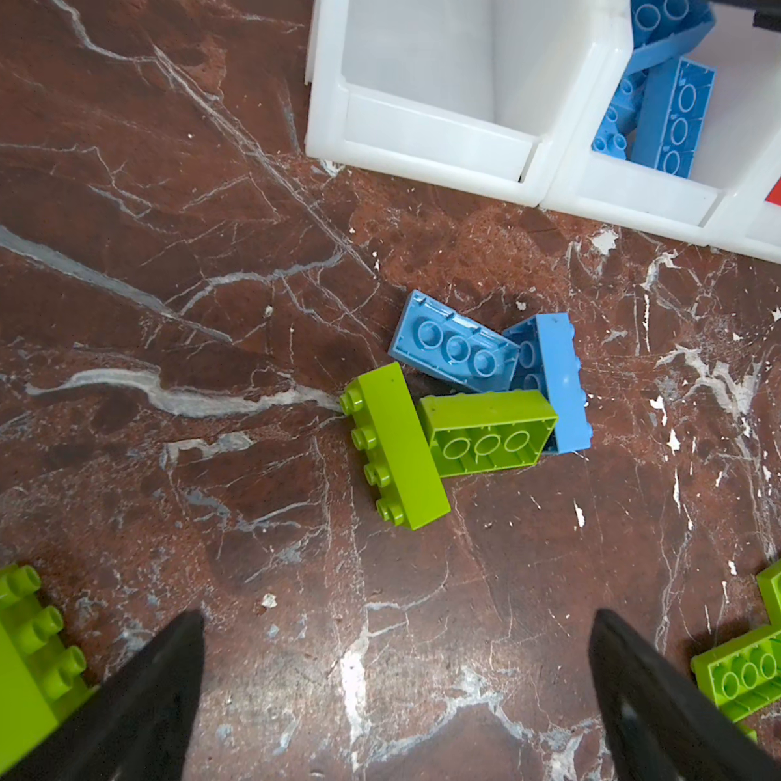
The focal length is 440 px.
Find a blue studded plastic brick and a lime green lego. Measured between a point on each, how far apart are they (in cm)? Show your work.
Blue studded plastic brick: pixel (443, 343), depth ~ 22.0 cm
Lime green lego: pixel (386, 435), depth ~ 18.1 cm
Offset in the image plane ~ 4.8 cm
Depth offset = 22.0 - 18.1 = 3.9 cm
Total distance = sqrt(offset in the image plane**2 + depth offset**2) = sqrt(4.8**2 + 3.9**2) = 6.2 cm
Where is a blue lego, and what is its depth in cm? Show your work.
Pixel: (681, 82)
Edges: (642, 107), (702, 122)
Span in the image = sqrt((702 - 642)**2 + (122 - 107)**2) = 62 px
Physical span ~ 3.6 cm
Distance from the camera = focal length * physical span / span in the image = 440 * 3.6 / 62 = 25.5 cm
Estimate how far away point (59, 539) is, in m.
0.168
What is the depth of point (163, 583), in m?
0.176
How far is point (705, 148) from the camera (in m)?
0.260
